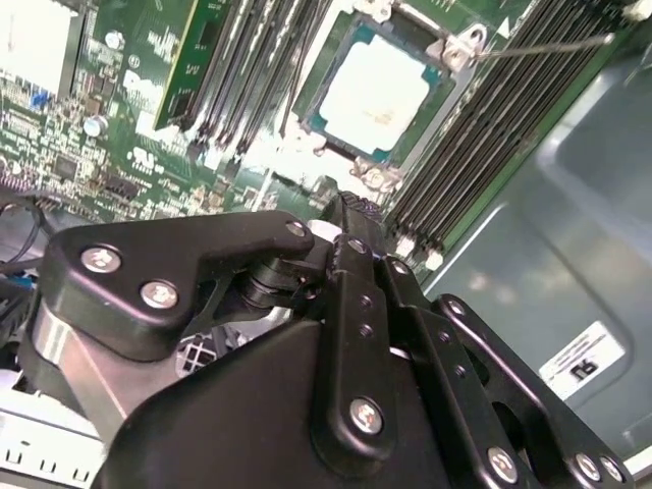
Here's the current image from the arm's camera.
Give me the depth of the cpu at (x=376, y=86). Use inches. I'd say 7.5 in.
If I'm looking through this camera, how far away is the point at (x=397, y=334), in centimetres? Its depth is about 10.3 cm.
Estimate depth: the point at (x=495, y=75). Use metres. It's roughly 0.195 m from the lens.
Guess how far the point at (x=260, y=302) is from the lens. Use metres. It's about 0.108 m away.
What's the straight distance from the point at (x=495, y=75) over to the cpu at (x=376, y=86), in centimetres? I'd say 5.9 cm.
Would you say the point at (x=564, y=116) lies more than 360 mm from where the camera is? no
